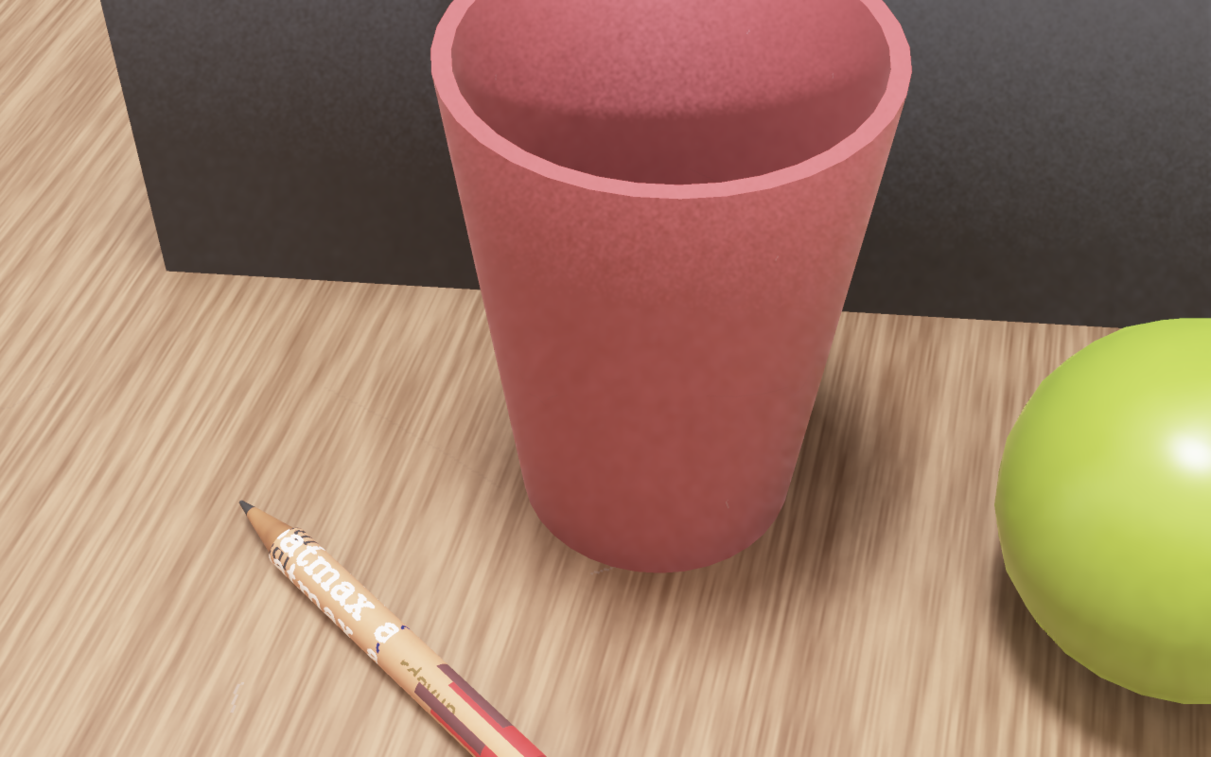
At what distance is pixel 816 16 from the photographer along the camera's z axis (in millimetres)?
266

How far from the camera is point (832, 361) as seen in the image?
332 mm

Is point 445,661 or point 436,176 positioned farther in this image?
point 436,176

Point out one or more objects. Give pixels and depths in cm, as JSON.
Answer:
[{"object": "cup", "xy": [658, 284], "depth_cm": 23.5}]

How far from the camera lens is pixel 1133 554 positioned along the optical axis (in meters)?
0.242

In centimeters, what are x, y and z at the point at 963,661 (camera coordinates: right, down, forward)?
(6.0, 4.8, 28.1)

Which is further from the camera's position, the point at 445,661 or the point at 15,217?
the point at 15,217

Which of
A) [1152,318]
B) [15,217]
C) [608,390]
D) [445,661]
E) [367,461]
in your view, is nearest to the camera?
[608,390]

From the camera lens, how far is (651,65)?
284 mm

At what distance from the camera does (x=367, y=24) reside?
0.996ft

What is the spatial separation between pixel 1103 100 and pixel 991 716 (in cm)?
11.3

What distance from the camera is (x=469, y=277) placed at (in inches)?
13.59

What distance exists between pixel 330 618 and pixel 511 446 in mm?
52

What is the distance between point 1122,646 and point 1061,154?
0.102 metres

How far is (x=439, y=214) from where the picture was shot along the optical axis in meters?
0.334

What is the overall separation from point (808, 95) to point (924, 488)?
0.261ft

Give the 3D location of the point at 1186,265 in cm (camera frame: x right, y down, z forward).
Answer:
(11.4, -2.2, 32.6)

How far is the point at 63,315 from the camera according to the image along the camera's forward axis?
1.121 feet
